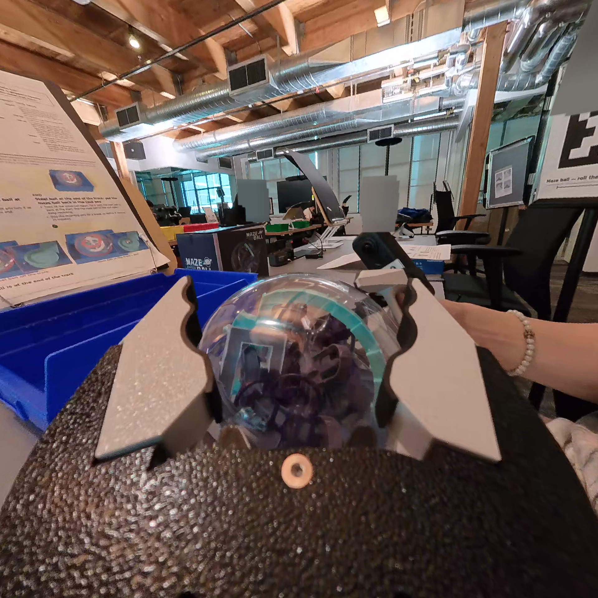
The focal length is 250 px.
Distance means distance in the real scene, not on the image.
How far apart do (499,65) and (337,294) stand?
4.43 meters

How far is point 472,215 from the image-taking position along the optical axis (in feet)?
9.60

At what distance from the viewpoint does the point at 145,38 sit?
3.62m

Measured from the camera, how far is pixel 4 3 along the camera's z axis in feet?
9.13

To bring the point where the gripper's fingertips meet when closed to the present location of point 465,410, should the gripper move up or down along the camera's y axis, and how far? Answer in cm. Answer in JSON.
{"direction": "down", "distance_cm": 4.4}

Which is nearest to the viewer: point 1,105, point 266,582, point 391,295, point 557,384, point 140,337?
point 266,582

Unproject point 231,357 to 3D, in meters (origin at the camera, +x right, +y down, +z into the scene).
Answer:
(-0.042, 0.036, 0.156)

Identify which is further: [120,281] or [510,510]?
[120,281]

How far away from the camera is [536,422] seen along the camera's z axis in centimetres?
6.3

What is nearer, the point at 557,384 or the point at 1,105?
the point at 557,384

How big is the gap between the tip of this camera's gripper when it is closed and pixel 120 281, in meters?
0.42

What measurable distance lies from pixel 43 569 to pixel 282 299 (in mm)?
135

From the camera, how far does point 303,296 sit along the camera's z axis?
164mm

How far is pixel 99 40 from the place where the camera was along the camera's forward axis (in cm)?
355.0

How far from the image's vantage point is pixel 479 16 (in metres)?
2.53

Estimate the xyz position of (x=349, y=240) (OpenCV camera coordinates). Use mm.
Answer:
(346, -399, 1704)

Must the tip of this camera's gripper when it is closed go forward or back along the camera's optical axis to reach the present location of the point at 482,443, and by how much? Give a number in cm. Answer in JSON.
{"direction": "back", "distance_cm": 9.4}

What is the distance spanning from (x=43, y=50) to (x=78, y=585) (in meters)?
6.52

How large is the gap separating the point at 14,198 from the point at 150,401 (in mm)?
529

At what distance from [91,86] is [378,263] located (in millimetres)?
6802

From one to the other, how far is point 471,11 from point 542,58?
1.44 m

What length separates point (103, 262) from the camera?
0.43 meters

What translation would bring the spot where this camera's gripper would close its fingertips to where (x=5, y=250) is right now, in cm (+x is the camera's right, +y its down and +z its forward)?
(-41.1, -5.3, 19.8)

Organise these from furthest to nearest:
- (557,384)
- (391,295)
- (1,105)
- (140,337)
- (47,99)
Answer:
(47,99) → (1,105) → (557,384) → (391,295) → (140,337)

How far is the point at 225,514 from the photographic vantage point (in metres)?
0.04

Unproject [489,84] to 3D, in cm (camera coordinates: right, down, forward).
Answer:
(223.3, -252.2, 294.6)

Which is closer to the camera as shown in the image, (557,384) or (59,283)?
(557,384)
